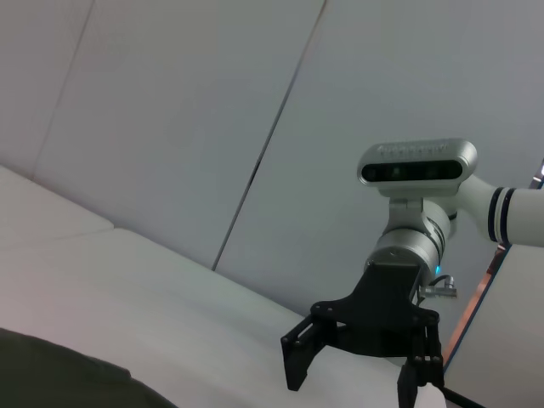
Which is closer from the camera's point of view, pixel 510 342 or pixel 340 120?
pixel 340 120

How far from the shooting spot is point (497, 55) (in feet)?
2.495

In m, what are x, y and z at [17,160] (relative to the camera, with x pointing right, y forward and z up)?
(-0.457, 0.960, 0.087)

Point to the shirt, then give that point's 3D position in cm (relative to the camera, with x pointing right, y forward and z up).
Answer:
(52, 383), at (-16.0, 39.2, -13.2)

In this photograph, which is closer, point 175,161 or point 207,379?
point 207,379

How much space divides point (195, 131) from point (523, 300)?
1.322 metres

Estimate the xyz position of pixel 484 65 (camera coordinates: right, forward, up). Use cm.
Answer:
(31.9, 76.5, 20.9)

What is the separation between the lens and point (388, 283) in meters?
0.414

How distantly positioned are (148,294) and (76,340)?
17.2 centimetres

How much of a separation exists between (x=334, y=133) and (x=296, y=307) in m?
0.291

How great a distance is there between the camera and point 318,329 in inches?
15.96

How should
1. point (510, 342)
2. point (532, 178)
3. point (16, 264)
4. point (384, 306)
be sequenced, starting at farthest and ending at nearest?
point (510, 342) > point (532, 178) > point (16, 264) > point (384, 306)

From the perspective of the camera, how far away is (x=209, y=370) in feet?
1.825

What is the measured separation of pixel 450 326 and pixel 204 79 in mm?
559

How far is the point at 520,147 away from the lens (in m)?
0.762

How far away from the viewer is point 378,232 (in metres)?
0.818

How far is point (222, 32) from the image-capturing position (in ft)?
2.816

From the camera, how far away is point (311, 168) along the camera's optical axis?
0.838 m
